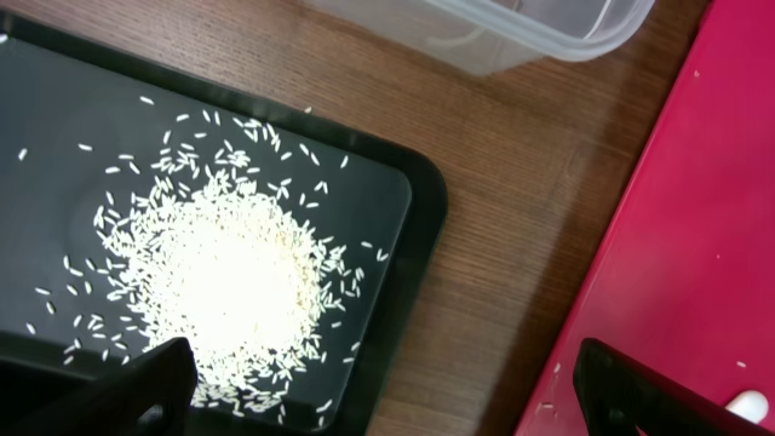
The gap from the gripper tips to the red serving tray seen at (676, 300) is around 234mm.
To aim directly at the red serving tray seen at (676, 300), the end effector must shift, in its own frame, down.
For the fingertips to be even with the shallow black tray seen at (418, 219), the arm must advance 123mm.
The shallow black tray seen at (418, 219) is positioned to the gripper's right.
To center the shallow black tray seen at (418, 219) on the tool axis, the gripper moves 17mm right and 23mm down.
